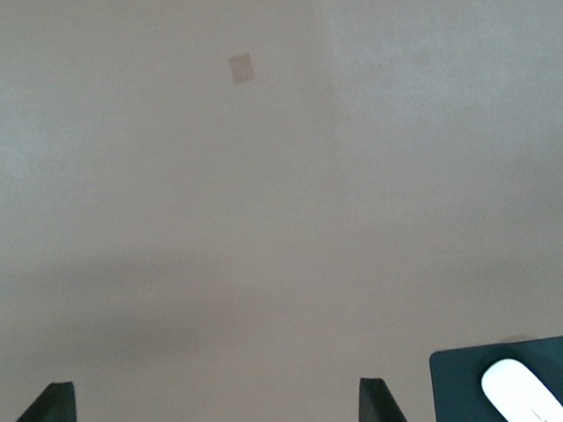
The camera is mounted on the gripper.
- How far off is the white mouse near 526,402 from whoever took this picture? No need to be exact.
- 557 mm
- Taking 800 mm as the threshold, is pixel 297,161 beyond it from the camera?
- No
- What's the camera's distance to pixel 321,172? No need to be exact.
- 547 mm
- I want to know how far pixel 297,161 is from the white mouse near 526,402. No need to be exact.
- 376 mm
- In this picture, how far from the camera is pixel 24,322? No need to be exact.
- 557 mm
